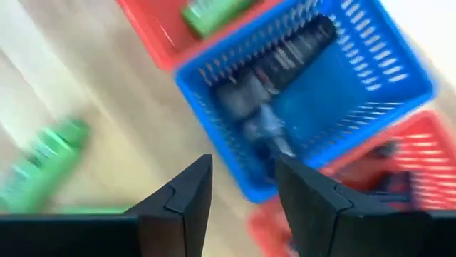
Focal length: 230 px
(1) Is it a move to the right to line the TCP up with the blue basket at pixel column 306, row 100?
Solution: yes
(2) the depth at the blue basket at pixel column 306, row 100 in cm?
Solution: 21.7
